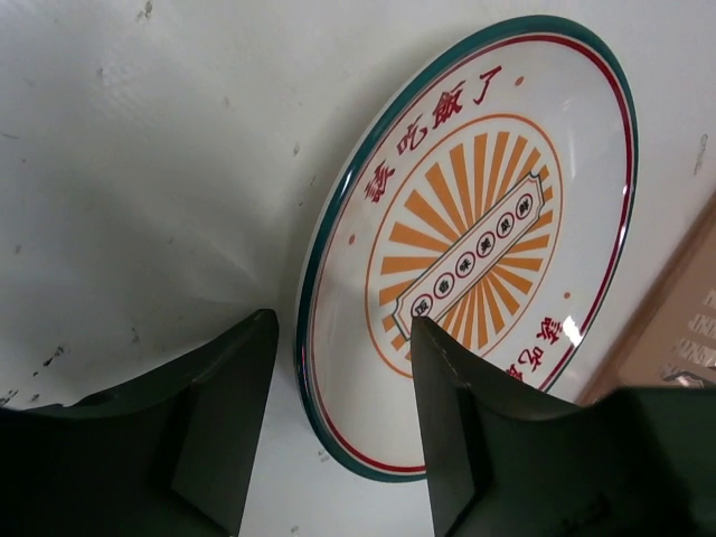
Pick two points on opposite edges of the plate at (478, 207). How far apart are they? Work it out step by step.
Actual size ≈ 18.5 cm
Opposite edges: (361, 475), (570, 22)
Size in pixels = √((570 − 361)² + (475 − 22)²) = 499 px
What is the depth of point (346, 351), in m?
0.164
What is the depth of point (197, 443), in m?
0.081
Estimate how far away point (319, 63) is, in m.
0.127
